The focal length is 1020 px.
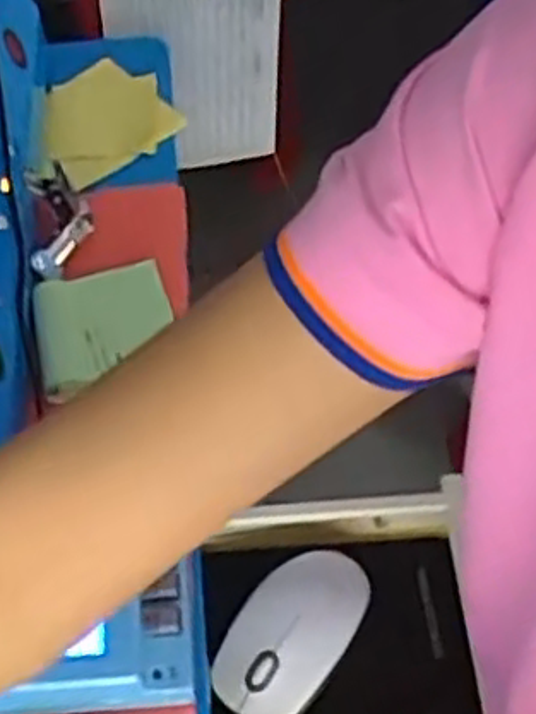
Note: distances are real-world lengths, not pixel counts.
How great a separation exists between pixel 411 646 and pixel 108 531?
0.33m

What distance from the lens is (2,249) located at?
0.58 m

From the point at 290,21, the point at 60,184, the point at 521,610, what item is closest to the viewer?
the point at 521,610

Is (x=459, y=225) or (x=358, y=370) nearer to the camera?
(x=459, y=225)

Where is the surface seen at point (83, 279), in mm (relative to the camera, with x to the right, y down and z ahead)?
(-112, -46, 610)

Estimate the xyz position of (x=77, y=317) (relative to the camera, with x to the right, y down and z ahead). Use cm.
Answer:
(-11.2, -2.3, 59.7)

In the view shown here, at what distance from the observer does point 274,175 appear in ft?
3.08

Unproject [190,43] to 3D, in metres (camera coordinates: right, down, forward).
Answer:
(-0.062, -0.248, 0.822)

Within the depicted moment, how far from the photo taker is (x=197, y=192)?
0.92 metres

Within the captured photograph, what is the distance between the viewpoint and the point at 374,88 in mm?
951

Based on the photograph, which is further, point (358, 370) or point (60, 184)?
point (60, 184)

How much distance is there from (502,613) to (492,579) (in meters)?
0.01

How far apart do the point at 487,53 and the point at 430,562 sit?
1.279ft

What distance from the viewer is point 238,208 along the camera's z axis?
941mm

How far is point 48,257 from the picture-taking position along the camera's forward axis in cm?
61.9

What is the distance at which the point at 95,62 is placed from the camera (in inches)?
29.50

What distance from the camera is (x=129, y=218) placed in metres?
0.64

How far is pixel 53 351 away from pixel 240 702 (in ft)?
0.73

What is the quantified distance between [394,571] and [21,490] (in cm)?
35.4

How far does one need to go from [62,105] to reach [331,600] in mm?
393

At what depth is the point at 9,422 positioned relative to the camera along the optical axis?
51.8cm

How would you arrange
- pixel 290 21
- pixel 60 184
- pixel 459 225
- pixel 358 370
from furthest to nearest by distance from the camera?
pixel 290 21
pixel 60 184
pixel 358 370
pixel 459 225
